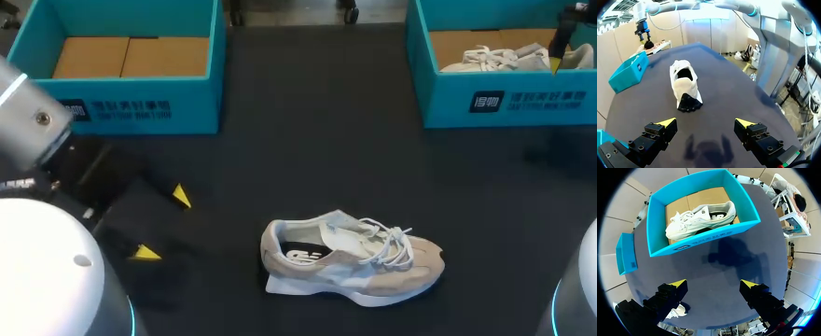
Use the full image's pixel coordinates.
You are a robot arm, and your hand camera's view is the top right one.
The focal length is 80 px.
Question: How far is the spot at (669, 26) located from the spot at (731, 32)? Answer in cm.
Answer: Around 181.6 centimeters

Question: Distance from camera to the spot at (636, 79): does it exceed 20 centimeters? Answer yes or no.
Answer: Yes

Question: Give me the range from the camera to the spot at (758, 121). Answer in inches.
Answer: Around 8.7 inches

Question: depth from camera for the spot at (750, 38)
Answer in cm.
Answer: Around 239.1 centimeters

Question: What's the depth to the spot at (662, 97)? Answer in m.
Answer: Around 0.311 meters

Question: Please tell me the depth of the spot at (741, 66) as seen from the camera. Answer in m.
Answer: Around 2.071 meters

